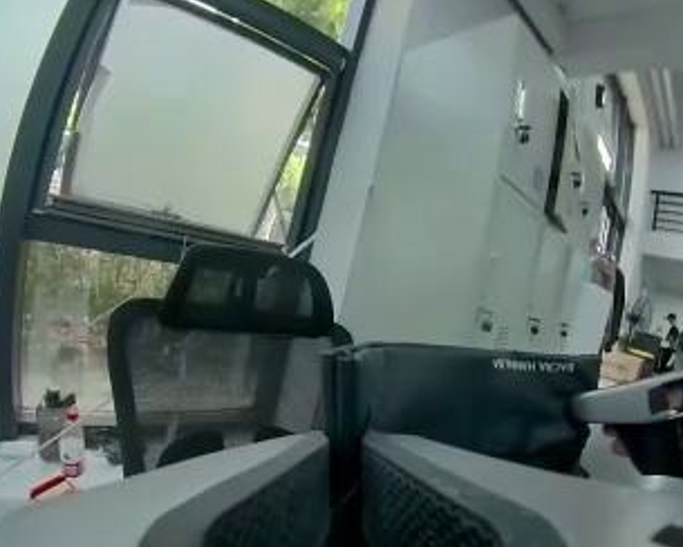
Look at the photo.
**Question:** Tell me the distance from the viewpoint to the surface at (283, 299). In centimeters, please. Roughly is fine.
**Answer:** 71 cm

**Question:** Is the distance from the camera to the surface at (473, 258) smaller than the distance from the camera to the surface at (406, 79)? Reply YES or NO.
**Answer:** YES

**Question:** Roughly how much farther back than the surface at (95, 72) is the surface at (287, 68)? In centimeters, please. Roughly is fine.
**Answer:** 32 cm

